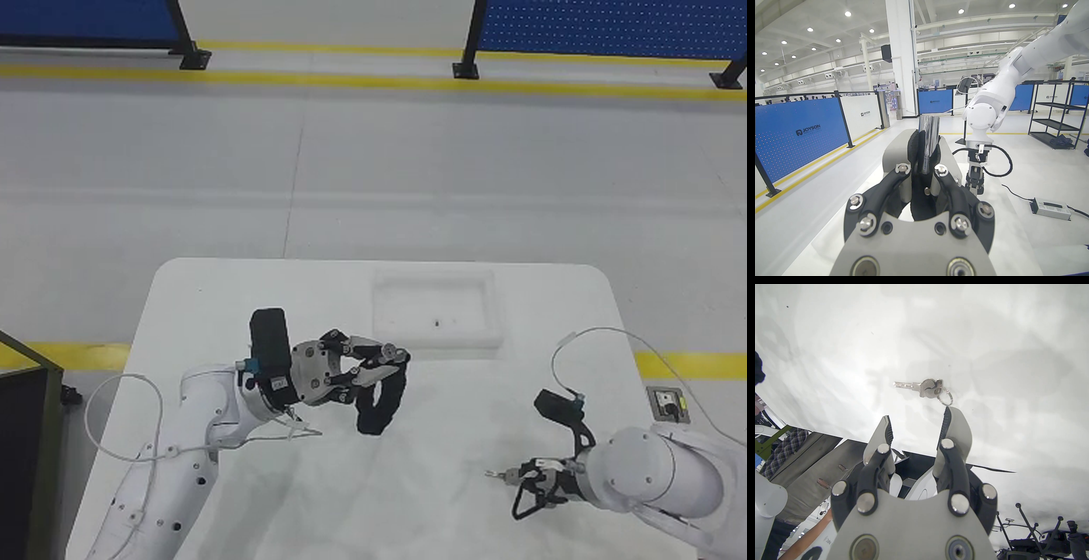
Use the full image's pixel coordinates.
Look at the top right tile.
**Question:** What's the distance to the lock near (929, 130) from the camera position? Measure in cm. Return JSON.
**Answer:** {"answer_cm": 10.6}

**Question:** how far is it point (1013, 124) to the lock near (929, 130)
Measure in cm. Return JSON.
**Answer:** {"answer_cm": 414.1}

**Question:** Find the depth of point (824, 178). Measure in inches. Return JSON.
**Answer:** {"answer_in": 68.1}

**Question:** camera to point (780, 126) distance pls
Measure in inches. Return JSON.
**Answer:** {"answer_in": 60.3}

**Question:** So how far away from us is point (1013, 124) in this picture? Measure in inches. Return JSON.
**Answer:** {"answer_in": 128.5}

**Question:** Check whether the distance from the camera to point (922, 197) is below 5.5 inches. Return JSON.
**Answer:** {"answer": true}

